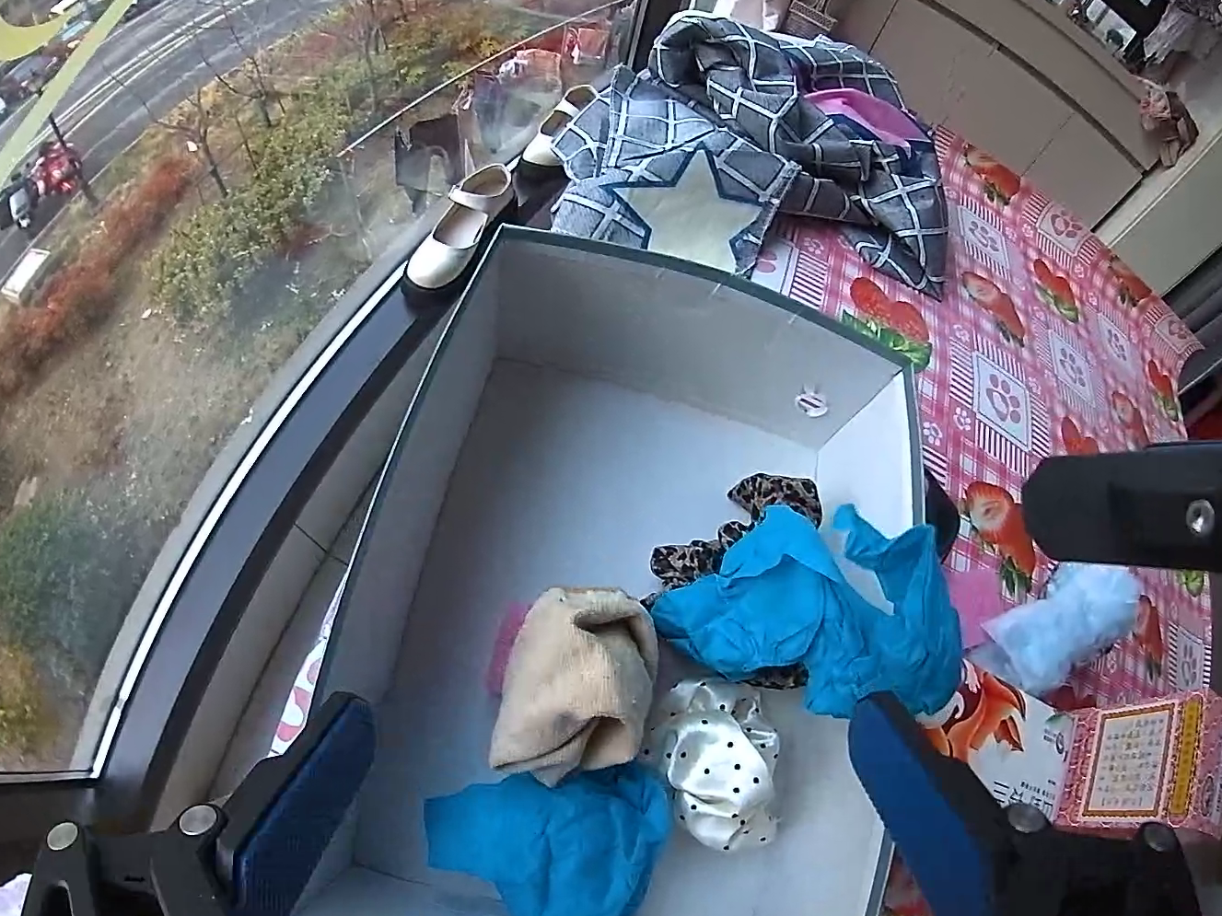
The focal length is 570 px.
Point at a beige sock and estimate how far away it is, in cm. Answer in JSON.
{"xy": [580, 691], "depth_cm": 18.1}
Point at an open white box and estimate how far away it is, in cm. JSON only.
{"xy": [625, 350], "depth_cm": 28.4}
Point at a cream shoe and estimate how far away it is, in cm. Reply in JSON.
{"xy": [460, 230], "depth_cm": 71.2}
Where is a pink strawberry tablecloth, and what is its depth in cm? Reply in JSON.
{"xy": [1076, 340], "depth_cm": 45.0}
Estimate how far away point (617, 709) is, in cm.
18.0
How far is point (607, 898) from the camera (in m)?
0.18
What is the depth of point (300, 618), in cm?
74.5
